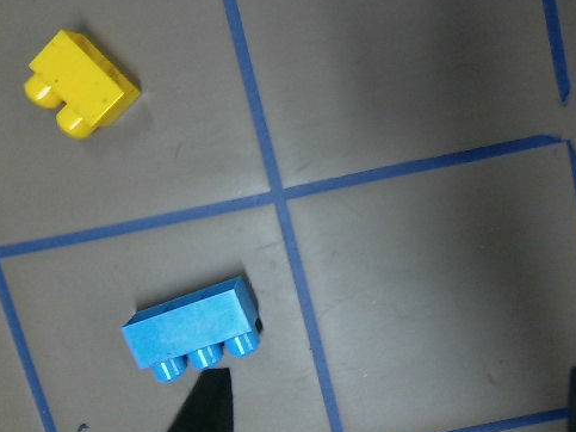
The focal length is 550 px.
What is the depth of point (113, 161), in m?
0.438
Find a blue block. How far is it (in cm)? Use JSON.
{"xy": [171, 334], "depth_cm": 42.8}
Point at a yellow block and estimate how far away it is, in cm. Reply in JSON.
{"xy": [75, 75], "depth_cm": 39.6}
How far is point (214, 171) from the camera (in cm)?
44.0
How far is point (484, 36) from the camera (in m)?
0.429
